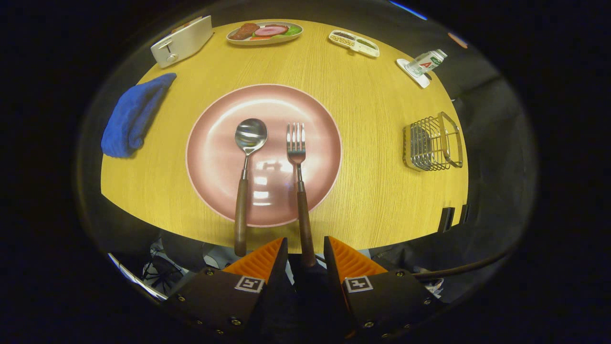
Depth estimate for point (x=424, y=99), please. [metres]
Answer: 0.32m.
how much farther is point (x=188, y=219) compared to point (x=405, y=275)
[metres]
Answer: 0.11m.
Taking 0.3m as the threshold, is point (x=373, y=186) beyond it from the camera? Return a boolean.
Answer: False
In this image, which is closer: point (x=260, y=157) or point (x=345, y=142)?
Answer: Point (x=260, y=157).
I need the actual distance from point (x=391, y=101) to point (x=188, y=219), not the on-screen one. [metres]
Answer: 0.46m.
